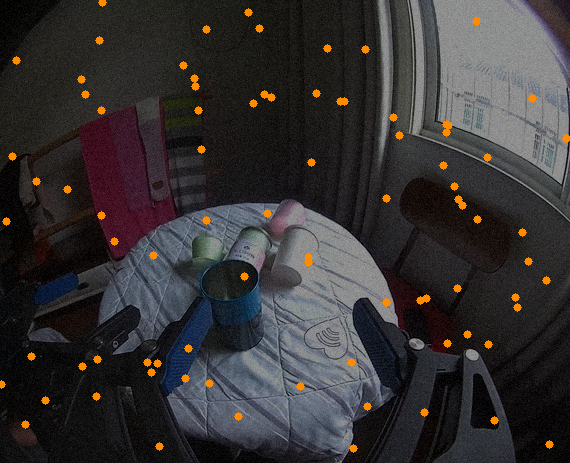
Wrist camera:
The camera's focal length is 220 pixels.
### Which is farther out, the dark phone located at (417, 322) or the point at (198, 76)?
The point at (198, 76)

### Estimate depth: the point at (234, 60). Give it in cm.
106.0 centimeters

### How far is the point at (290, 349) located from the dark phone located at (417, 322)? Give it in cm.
53.3 centimeters

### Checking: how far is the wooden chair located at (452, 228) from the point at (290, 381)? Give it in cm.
66.6 centimeters

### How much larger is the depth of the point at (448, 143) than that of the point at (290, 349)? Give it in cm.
32.7 centimeters

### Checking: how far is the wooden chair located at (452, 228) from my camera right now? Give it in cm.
54.9 centimeters

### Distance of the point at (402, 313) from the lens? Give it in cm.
61.7 centimeters

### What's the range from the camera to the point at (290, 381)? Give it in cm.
22.7 centimeters

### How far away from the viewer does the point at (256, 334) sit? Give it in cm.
25.9 centimeters

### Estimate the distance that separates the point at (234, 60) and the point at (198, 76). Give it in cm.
27.3 centimeters

